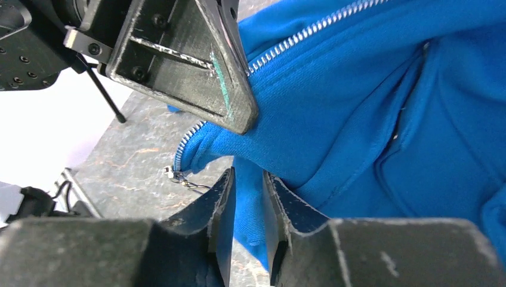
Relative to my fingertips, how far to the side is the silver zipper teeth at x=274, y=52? right: 1.2 centimeters
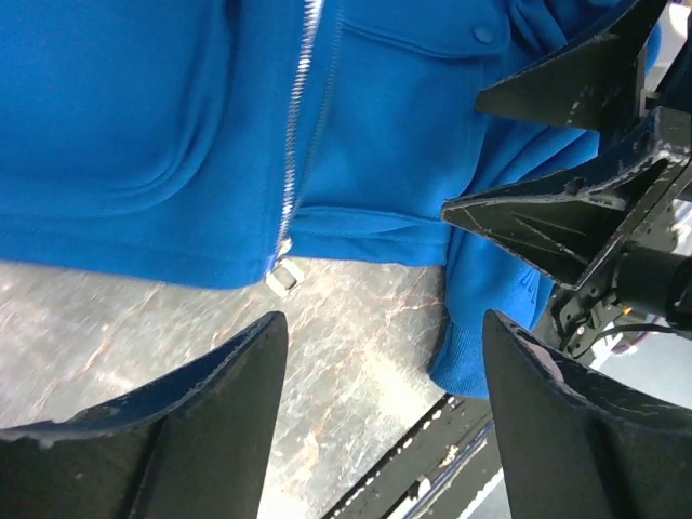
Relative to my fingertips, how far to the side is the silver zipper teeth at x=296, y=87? left: 4.4 centimeters
